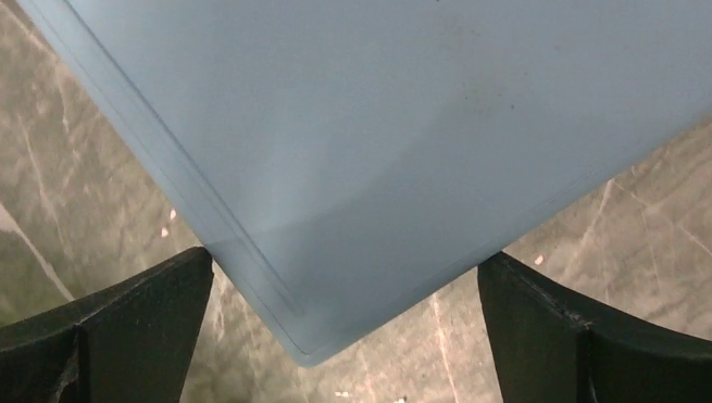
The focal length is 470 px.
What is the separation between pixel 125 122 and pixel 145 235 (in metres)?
0.128

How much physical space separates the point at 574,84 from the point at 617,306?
130mm

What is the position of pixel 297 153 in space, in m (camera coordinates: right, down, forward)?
(-0.016, -0.013, 0.125)

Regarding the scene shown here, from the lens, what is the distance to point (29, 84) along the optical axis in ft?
0.770

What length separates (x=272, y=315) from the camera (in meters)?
0.135

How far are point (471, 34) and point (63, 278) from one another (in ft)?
0.795

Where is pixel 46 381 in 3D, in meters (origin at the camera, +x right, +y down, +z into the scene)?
(-0.049, 0.028, 0.074)

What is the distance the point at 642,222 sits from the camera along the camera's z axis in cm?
19.9

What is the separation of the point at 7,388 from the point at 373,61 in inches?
3.92

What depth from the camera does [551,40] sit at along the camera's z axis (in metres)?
0.121

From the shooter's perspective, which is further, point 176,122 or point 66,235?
point 66,235

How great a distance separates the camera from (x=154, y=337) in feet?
0.368

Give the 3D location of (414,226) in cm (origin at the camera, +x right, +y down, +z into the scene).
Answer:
(1.6, 0.7, 12.8)

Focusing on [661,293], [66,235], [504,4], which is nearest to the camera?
[504,4]

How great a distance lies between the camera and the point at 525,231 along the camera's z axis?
0.128 m

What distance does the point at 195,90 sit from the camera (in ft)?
0.406

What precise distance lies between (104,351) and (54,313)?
14 mm

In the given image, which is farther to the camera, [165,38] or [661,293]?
[661,293]

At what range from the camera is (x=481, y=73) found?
0.122 meters

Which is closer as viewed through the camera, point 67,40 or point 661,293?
point 67,40

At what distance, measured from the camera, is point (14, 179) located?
9.68 inches

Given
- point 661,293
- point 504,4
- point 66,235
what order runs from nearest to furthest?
point 504,4
point 661,293
point 66,235
